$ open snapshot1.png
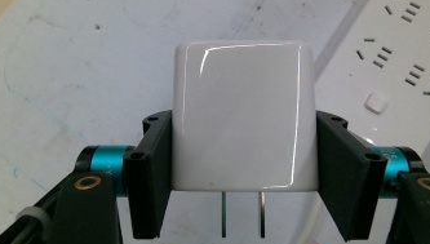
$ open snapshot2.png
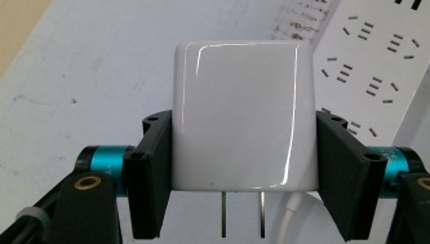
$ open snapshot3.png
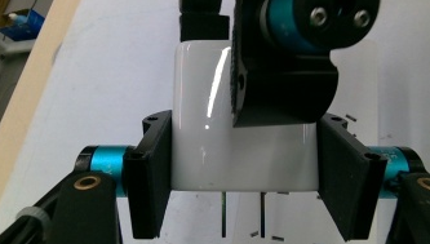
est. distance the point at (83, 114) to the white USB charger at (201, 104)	27 cm.
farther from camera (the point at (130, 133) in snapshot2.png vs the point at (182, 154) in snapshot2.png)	The point at (130, 133) in snapshot2.png.
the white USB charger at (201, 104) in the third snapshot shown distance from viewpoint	10 cm.
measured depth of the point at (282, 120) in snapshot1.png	9 cm.
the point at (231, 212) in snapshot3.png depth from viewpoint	22 cm.
